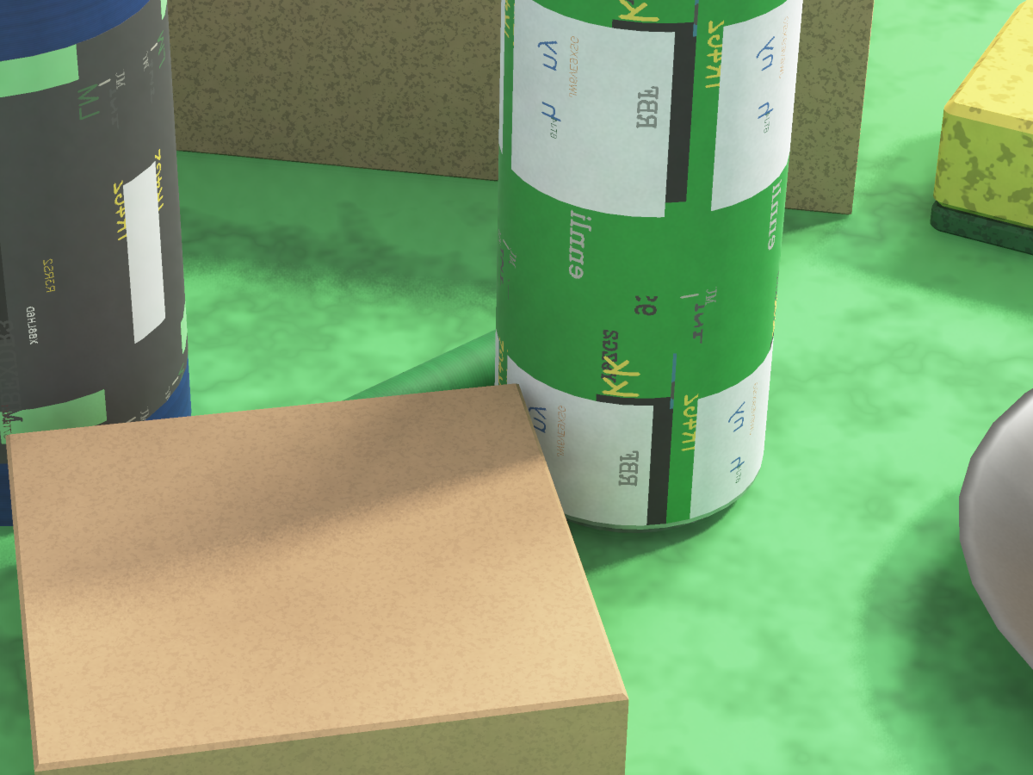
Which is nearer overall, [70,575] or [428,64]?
[70,575]

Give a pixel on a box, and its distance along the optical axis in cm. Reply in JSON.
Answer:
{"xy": [310, 596], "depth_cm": 46.7}

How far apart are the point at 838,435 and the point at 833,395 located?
14 mm

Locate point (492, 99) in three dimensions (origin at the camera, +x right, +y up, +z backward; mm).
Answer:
(-5, 65, -624)

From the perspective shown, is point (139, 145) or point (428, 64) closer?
point (139, 145)

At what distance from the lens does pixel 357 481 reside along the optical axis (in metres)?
0.49

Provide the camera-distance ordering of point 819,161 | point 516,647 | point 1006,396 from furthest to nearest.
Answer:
1. point 819,161
2. point 1006,396
3. point 516,647

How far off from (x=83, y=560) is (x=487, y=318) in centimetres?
14.3

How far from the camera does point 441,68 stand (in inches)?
24.48

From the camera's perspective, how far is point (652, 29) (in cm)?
46.5

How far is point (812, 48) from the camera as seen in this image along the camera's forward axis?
605 millimetres

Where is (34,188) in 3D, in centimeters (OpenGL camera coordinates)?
(-8.5, 3.5, -48.9)

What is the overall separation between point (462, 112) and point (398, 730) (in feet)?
0.72

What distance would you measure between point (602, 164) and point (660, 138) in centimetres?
1.2

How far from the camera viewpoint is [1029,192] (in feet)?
1.99

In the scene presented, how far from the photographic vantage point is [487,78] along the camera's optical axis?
0.62m

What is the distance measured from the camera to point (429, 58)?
2.037 ft

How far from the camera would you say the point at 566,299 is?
0.50 meters
